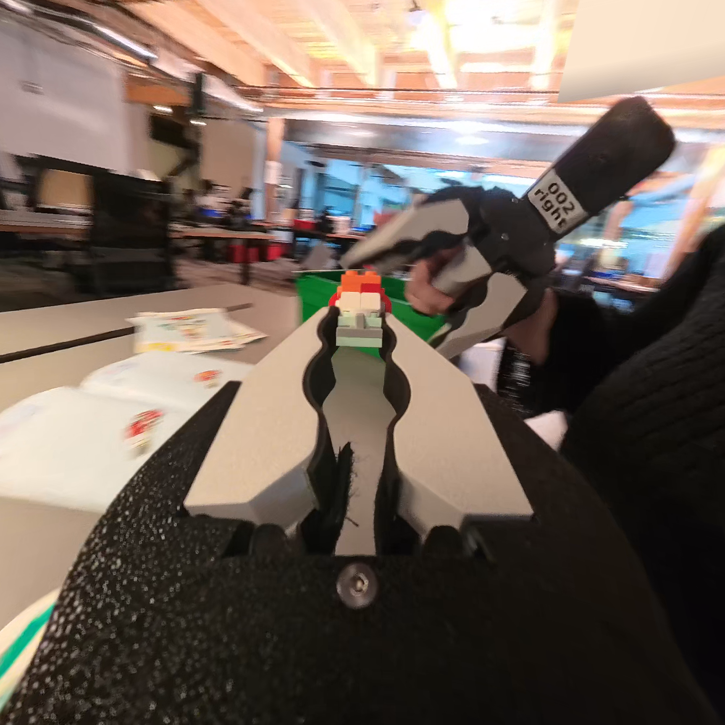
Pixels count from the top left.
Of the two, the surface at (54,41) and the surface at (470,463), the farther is the surface at (54,41).
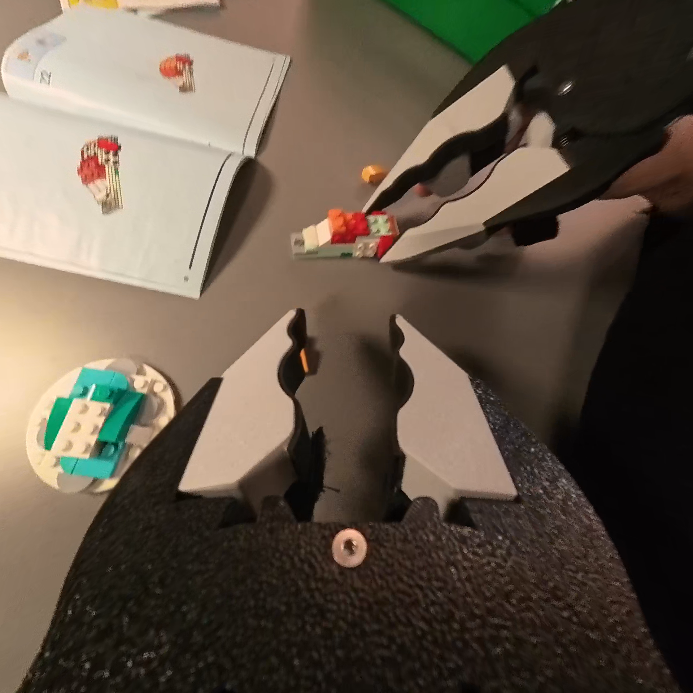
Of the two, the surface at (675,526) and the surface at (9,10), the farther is the surface at (9,10).
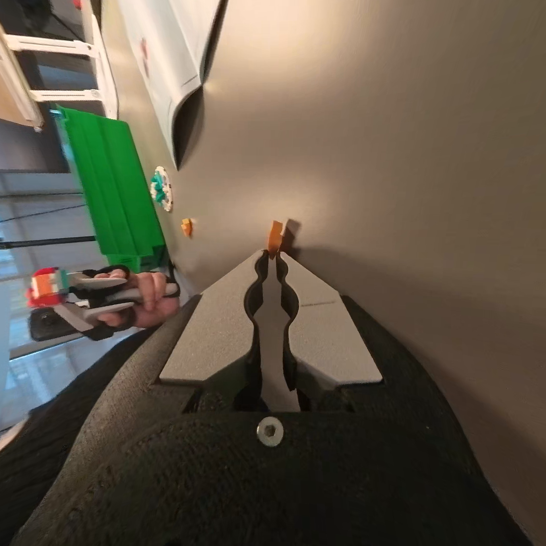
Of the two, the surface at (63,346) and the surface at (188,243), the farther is the surface at (63,346).
